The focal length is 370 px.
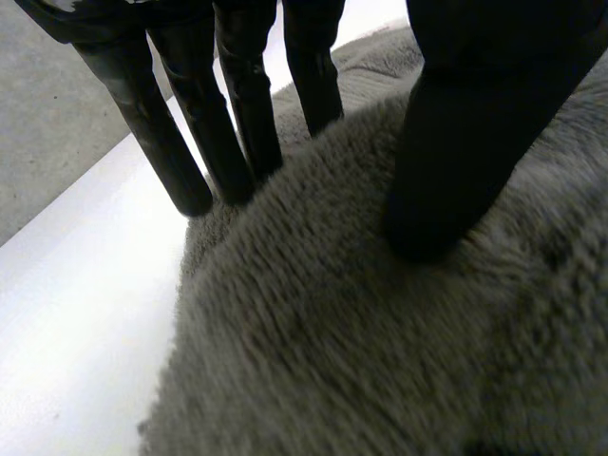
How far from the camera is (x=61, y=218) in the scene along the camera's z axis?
1.363 feet

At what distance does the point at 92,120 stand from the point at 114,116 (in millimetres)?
29

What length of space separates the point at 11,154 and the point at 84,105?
0.340 ft

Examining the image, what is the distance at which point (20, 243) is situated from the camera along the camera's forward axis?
1.388 ft

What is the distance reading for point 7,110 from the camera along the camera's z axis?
1.436 ft

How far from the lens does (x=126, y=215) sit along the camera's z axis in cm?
33.9

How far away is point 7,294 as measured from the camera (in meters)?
0.334

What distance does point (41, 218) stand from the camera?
1.485ft

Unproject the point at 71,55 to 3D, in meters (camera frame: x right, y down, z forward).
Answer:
(-0.293, -0.221, 0.465)

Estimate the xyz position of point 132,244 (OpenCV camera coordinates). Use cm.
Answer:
(-14.1, 1.1, 30.3)

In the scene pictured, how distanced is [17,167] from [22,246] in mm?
112

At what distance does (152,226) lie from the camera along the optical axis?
31.0 cm

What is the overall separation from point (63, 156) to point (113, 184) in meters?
0.137

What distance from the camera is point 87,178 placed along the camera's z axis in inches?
18.70

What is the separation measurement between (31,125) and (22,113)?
1.6 cm

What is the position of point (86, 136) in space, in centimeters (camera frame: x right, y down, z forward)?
(-29.2, -12.7, 49.5)

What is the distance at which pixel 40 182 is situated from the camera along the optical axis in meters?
0.474
